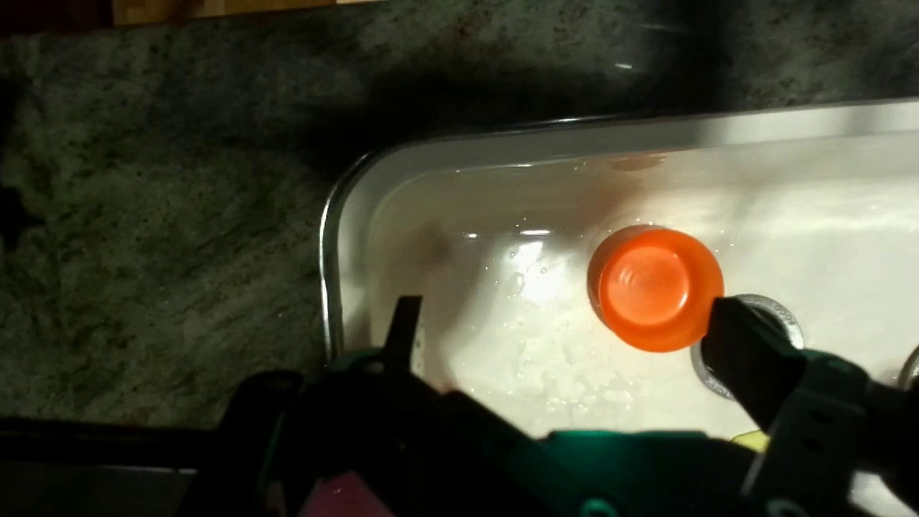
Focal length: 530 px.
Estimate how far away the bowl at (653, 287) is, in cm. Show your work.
Real size ≈ 12.1 cm
Opposite edges: (626, 343), (678, 231)
Size in the image = √((678 − 626)² + (343 − 231)²) = 123 px
Distance from the camera = focal length × real size ÷ size in the image = 530 × 12.1 ÷ 123 = 52.1 cm
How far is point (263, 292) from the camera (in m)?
0.365
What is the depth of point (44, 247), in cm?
38.0
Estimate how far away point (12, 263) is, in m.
0.383
